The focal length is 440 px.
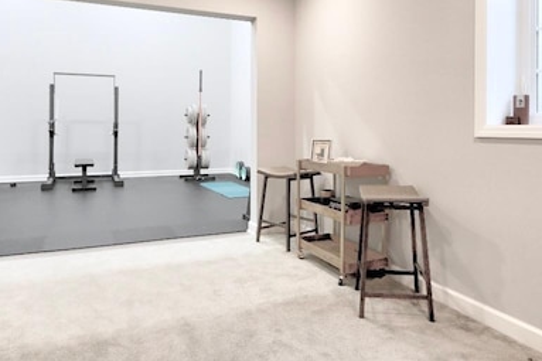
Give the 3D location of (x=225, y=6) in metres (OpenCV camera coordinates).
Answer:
(-0.42, -1.65, 4.08)

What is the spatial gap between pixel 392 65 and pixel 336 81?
2.58 ft

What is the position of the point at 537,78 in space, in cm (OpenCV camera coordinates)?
(146, -56, 232)

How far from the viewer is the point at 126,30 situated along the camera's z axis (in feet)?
28.0

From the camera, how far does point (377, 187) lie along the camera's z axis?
8.93 feet

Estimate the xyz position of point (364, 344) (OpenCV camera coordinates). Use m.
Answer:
(0.45, 0.78, 2.21)

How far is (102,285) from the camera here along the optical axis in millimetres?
3092

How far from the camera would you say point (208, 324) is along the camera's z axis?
247cm

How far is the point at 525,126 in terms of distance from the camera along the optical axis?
6.84ft

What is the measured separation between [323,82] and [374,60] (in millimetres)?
793

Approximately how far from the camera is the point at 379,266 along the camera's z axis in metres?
2.97

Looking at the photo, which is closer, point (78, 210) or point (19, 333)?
point (19, 333)

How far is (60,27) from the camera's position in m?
8.12

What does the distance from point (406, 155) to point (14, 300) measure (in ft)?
8.51

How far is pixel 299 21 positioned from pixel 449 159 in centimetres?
237

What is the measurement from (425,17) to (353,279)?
179 centimetres

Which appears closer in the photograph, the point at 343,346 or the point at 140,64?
the point at 343,346

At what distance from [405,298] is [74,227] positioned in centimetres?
361

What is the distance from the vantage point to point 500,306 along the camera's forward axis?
2322 millimetres

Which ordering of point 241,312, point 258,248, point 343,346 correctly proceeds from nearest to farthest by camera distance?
point 343,346 < point 241,312 < point 258,248

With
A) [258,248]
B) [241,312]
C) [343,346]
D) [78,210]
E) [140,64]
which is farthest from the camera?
[140,64]

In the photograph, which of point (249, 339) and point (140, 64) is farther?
point (140, 64)

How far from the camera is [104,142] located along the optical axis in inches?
340
